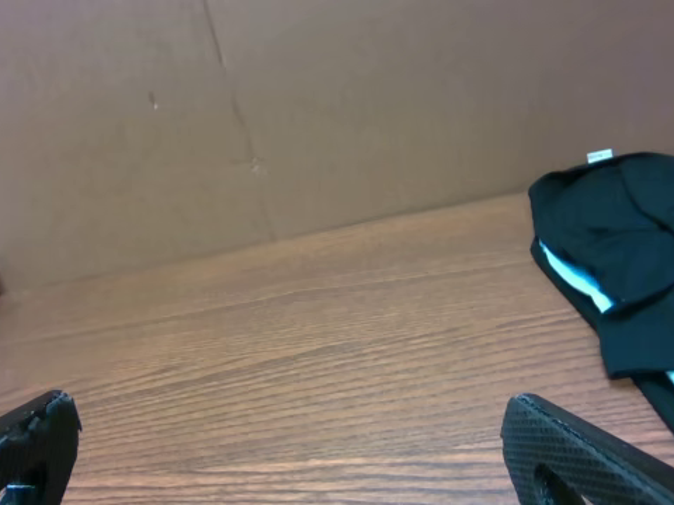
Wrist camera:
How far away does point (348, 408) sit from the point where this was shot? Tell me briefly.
Around 342 mm.

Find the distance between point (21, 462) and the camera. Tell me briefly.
Maybe 71 mm.

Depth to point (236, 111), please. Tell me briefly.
Maybe 555 mm.

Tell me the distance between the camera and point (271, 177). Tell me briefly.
601 mm from the camera.

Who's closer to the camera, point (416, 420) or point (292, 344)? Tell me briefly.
Point (416, 420), I think.

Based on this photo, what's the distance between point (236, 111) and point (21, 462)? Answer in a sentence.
My estimate is 533 mm.

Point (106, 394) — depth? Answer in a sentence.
Its depth is about 411 mm.

